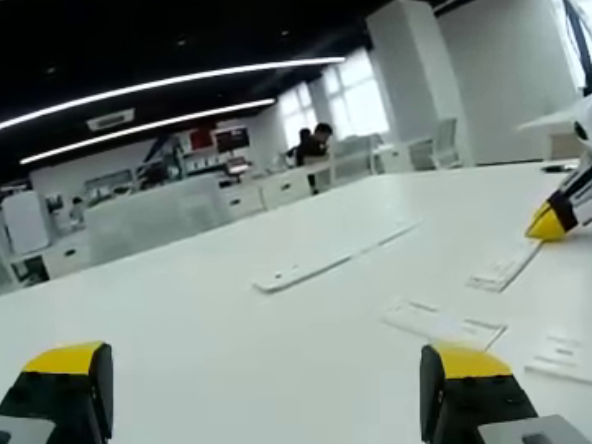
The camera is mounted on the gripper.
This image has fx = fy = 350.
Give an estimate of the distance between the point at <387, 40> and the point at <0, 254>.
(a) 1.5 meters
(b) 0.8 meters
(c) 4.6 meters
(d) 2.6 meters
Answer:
c
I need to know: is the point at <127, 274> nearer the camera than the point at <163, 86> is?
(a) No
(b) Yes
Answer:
b
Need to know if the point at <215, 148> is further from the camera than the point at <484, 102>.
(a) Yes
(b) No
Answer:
a
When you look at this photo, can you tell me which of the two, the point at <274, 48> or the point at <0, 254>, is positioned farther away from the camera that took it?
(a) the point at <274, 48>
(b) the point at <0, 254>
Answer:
a
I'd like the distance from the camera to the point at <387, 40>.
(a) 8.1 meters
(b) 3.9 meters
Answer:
b
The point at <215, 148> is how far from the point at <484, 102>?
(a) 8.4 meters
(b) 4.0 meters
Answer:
b
